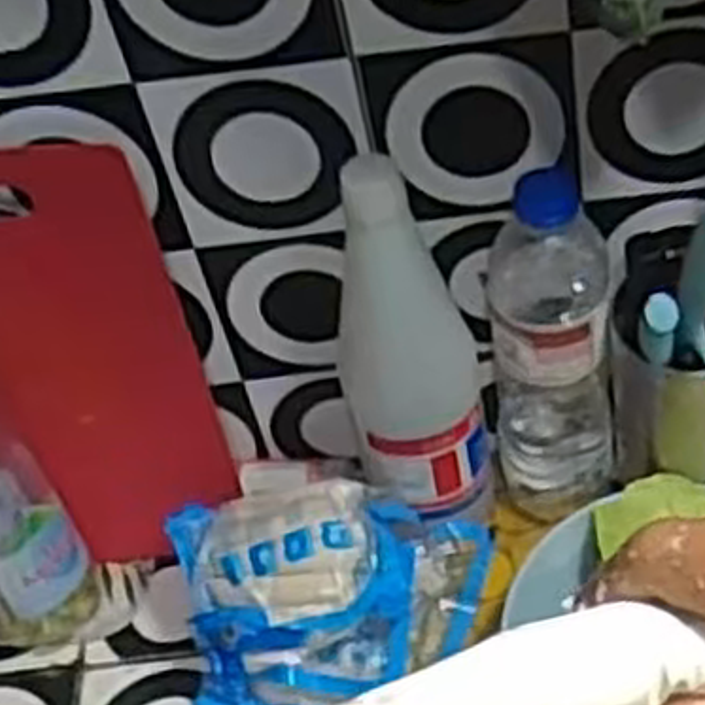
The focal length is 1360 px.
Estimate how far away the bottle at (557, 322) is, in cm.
73.7
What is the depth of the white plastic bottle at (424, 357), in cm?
70.5
